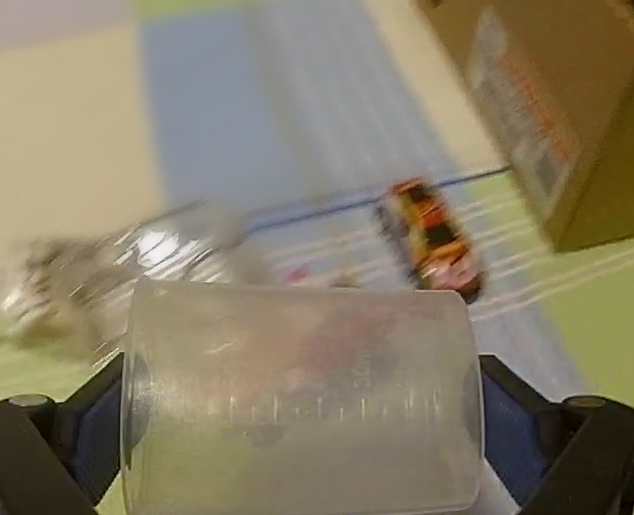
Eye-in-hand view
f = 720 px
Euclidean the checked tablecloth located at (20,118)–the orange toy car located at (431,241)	22.7 centimetres
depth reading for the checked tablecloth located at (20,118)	36.3 centimetres
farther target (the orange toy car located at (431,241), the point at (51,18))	the point at (51,18)
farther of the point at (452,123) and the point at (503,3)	the point at (452,123)
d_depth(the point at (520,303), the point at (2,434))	21.8 centimetres
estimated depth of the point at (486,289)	31.3 centimetres
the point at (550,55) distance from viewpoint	29.0 centimetres
